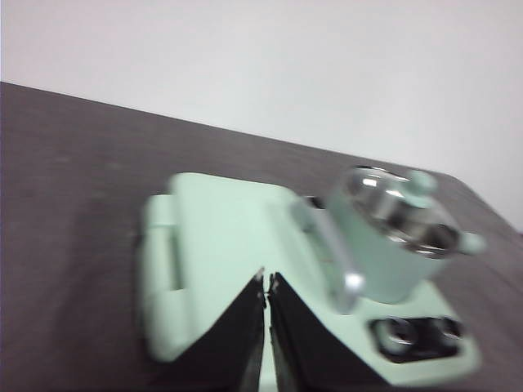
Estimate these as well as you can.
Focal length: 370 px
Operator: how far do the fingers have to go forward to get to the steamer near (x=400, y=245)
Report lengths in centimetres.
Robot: Roughly 23.6 centimetres.
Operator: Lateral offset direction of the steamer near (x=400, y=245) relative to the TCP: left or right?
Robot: Right.
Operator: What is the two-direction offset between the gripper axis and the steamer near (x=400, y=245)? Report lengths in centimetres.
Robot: Right 13.6 centimetres, down 11.0 centimetres.
